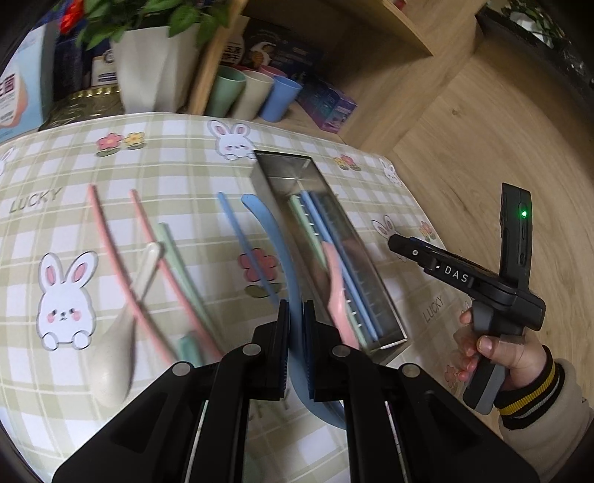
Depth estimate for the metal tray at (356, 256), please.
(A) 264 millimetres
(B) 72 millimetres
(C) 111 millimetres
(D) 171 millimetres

(A) 264 millimetres

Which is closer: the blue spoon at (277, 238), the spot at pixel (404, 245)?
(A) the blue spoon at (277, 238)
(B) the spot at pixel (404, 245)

(A) the blue spoon at (277, 238)

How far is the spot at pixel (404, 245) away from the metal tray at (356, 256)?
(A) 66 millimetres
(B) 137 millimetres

(A) 66 millimetres

